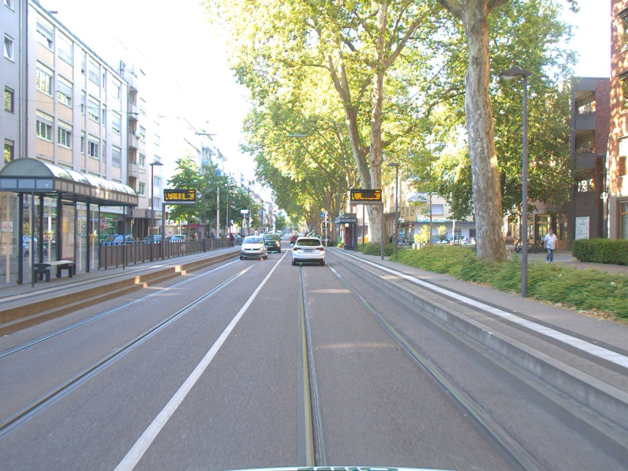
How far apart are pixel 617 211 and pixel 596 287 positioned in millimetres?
24681

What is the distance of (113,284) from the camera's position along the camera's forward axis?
628 inches

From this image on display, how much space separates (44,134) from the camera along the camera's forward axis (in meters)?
41.6

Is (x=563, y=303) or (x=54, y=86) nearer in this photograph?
(x=563, y=303)

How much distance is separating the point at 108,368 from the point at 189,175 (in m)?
62.6

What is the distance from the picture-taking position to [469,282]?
16.6m

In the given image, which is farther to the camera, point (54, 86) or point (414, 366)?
point (54, 86)

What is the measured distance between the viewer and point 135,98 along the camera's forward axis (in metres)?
62.3

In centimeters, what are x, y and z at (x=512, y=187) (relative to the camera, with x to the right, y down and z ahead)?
(1553, -356, 4949)

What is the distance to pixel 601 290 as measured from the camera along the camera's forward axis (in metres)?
10.7

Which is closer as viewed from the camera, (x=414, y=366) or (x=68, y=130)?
(x=414, y=366)

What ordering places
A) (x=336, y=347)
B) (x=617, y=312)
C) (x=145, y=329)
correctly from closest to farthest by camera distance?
(x=336, y=347) → (x=617, y=312) → (x=145, y=329)

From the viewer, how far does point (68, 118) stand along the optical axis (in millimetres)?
44105

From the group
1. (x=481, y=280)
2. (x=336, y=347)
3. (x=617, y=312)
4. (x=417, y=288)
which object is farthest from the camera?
(x=481, y=280)

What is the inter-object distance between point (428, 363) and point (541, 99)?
4467 cm

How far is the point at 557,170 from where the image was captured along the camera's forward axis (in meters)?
50.5

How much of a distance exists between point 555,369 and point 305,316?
6604 mm

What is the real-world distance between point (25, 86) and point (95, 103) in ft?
43.9

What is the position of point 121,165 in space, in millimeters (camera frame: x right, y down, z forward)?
(-17390, -6090, 57356)

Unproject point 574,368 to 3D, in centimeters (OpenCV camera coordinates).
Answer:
(237, 115, 577)

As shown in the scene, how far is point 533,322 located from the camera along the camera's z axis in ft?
28.9

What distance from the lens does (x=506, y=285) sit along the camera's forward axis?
48.3 ft

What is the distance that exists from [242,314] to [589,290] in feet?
20.7
